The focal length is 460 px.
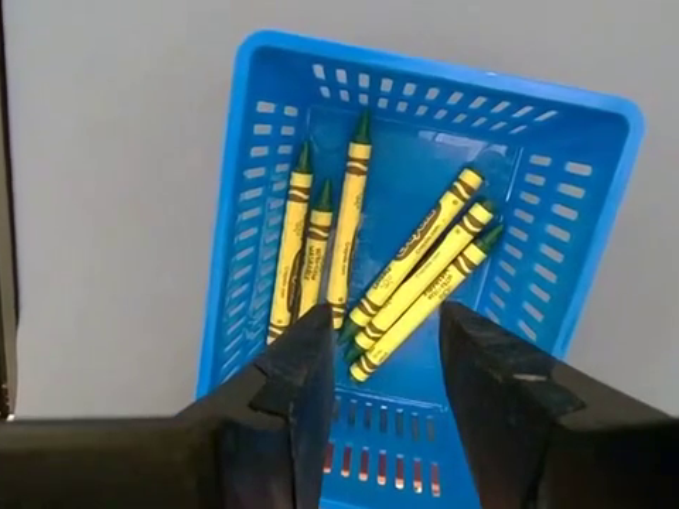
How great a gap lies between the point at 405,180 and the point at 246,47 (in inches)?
3.32

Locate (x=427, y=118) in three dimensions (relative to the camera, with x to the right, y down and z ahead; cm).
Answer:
(3.2, -5.0, 16.8)

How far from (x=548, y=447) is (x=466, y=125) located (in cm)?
13.0

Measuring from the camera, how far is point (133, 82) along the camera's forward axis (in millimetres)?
187

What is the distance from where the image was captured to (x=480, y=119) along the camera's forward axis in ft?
0.516

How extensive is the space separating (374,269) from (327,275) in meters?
0.020

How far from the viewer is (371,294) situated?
191 mm

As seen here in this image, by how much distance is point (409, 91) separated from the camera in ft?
0.461

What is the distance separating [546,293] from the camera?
0.491 feet

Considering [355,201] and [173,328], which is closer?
[355,201]

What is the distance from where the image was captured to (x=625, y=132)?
0.122m

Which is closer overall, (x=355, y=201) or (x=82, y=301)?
(x=355, y=201)

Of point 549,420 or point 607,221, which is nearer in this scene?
point 549,420

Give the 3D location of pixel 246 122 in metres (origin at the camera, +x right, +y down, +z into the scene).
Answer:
(-0.027, -0.038, 0.134)

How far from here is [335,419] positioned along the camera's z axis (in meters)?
0.201

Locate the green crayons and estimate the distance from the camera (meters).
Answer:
(347,231), 0.184 meters

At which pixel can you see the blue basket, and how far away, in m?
[268, 156], 0.157 m

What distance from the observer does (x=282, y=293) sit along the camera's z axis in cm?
19.3

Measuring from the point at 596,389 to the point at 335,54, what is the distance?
0.331ft
